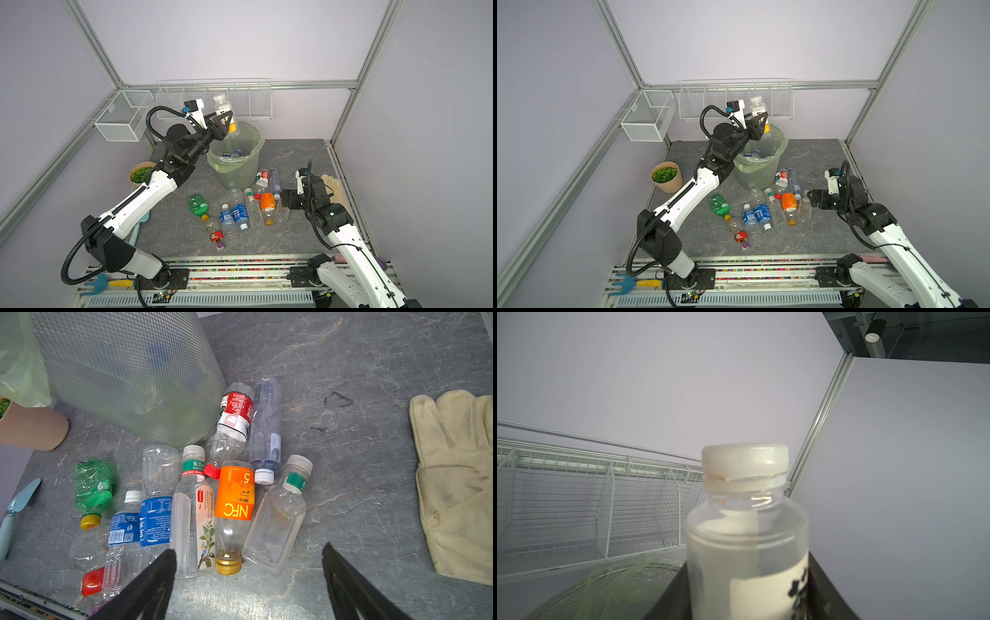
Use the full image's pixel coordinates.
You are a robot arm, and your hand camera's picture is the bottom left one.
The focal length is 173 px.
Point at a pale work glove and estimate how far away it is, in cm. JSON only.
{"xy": [454, 477], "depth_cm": 23.0}
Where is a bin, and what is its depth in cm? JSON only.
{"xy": [128, 378], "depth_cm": 20.2}
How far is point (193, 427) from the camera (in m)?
0.326
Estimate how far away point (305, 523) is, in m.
0.277
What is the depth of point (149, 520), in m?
0.281
